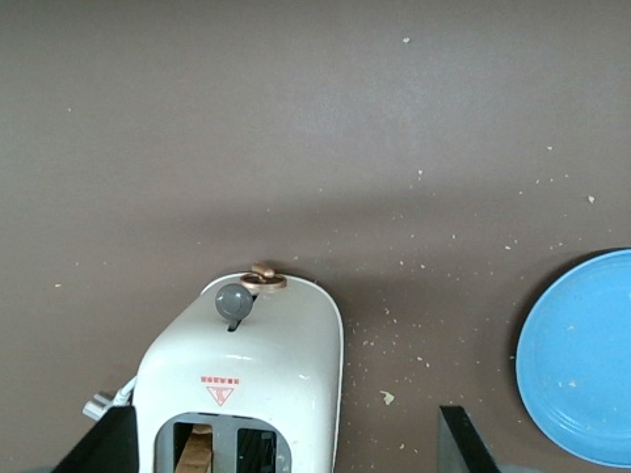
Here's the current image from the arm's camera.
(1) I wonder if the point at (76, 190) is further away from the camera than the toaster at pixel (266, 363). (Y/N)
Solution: Y
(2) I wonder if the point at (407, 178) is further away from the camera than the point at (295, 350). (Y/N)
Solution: Y
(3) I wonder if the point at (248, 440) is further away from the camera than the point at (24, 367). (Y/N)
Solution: N
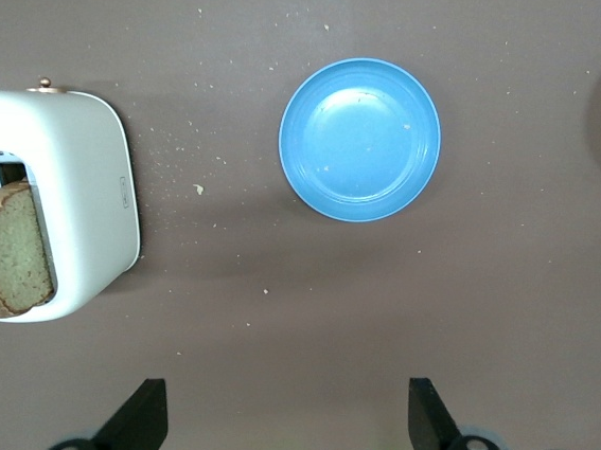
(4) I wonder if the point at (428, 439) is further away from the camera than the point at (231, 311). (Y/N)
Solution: N
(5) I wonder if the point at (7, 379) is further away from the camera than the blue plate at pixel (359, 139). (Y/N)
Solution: Y
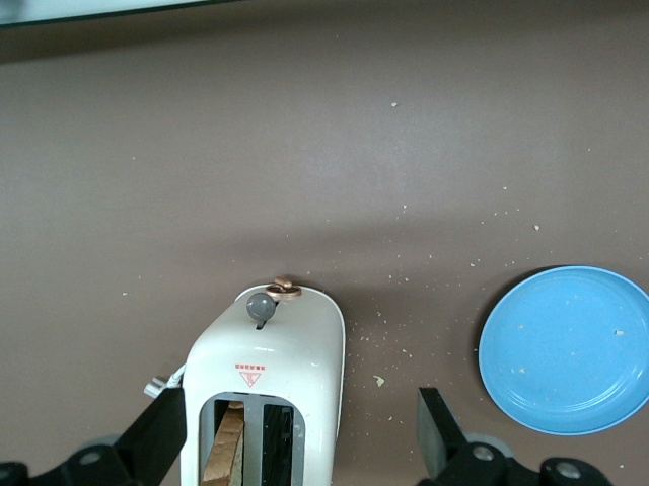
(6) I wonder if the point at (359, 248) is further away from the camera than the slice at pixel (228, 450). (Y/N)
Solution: Y
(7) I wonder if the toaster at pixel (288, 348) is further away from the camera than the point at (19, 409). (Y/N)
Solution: N
